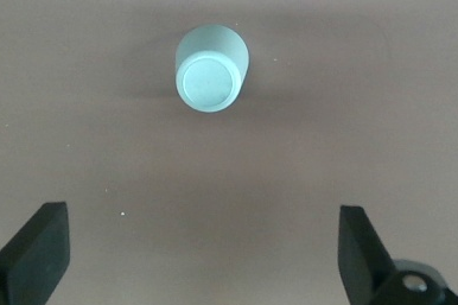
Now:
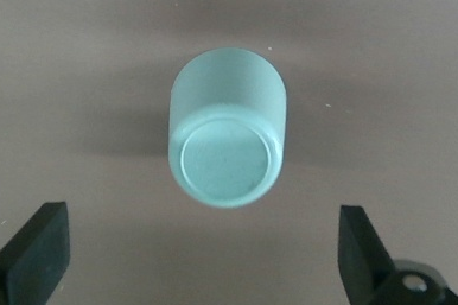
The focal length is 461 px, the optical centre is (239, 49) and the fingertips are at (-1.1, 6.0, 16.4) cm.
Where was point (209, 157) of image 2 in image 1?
[198, 81]
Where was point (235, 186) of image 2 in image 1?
[213, 98]
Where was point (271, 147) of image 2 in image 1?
[234, 76]
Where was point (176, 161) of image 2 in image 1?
[180, 85]
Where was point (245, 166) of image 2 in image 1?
[219, 86]
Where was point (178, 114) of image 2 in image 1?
[181, 59]
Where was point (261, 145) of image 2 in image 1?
[229, 75]
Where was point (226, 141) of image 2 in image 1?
[208, 72]
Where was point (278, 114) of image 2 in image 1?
[241, 60]
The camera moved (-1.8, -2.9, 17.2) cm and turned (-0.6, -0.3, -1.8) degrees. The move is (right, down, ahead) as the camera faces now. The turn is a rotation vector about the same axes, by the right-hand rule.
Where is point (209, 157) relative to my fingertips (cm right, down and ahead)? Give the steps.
Same point in image 1: (198, 81)
Lens distortion: small
With the camera's turn undone = (198, 81) rotated by (0.6, 0.3, 1.8) degrees = (200, 75)
Parallax in y = 75 - 157 = -82 px
Pixels from centre = 75 - 49 = 26 px
Depth = (focal length * move down - pixels from centre * move ahead) / parallax = (461 * (-2.9) - 26 * 17.2) / (-82) = (-1336.9 - 447.2) / (-82) = -1784.1 / (-82) = 21.8 cm
Right of the camera = (x - centre x) * depth / focal length = (209 - 239) * 21.8 / 461 = -1.4 cm
Down from the camera = (y - centre y) * depth / focal length = (157 - 49) * 21.8 / 461 = 5.1 cm
Offset = (right, down, depth) - fingertips = (-1.4, 5.1, 21.8) - (-1.1, 6.0, 16.4) = (-0.3, -0.9, 5.4) cm
Would the fingertips close on that exact spot? no
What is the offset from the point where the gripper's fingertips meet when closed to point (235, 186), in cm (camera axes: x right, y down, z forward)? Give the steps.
Same point in image 1: (213, 98)
Lens distortion: small
With the camera's turn undone = (213, 98) rotated by (0.6, 0.3, 1.8) degrees = (214, 92)
Parallax in y = 92 - 186 = -94 px
Pixels from centre = 92 - 49 = 43 px
Depth = (focal length * move down - pixels from centre * move ahead) / parallax = (461 * (-2.9) - 43 * 17.2) / (-94) = (-1336.9 - 739.6) / (-94) = -2076.5 / (-94) = 22.1 cm
Right of the camera = (x - centre x) * depth / focal length = (235 - 239) * 22.1 / 461 = -0.2 cm
Down from the camera = (y - centre y) * depth / focal length = (186 - 49) * 22.1 / 461 = 6.6 cm
Offset = (right, down, depth) - fingertips = (-0.2, 6.6, 22.1) - (-1.1, 6.0, 16.4) = (0.9, 0.6, 5.7) cm
Would the fingertips close on that exact spot? no
